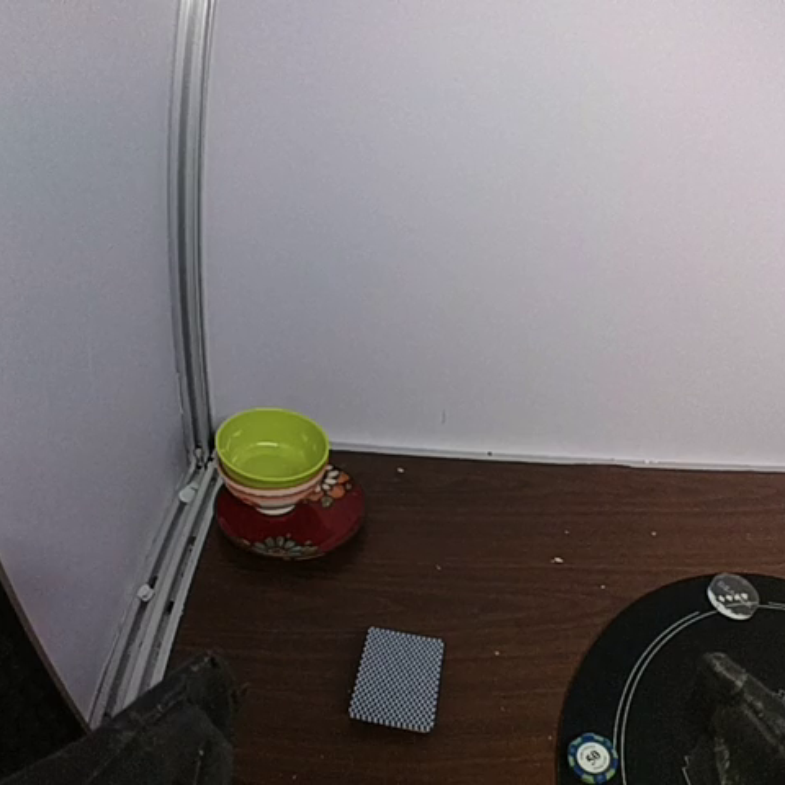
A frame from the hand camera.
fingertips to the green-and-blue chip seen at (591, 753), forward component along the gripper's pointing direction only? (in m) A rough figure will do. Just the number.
0.15
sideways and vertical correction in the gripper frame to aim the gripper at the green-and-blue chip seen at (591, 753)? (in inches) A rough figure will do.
4 right, 12 down
